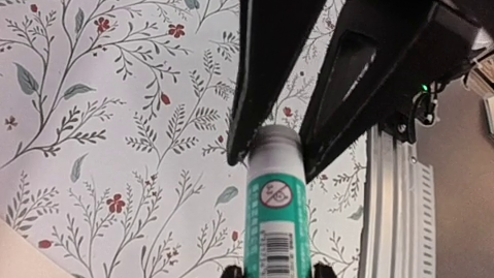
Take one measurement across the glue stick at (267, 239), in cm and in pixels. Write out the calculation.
True span ≈ 1.7 cm
Endpoints: (245, 239), (308, 239)
Span in the image = 308 - 245 = 63 px
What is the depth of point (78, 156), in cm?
23.3
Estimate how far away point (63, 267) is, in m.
0.19
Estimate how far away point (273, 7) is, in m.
0.09
